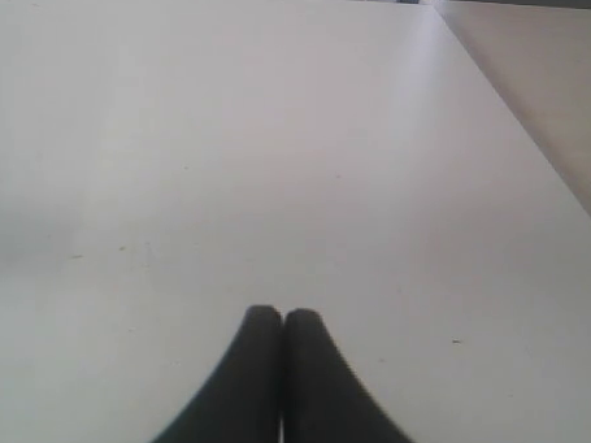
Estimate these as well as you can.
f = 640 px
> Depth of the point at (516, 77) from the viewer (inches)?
Its depth is about 24.7 inches.
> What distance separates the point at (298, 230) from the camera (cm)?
Somewhere near 40.2 centimeters.
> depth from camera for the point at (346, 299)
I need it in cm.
Roughly 36.2 centimeters.
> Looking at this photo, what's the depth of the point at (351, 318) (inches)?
I'd say 13.8 inches.
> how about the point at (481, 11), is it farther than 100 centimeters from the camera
no
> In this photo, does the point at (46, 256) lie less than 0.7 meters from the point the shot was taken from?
yes
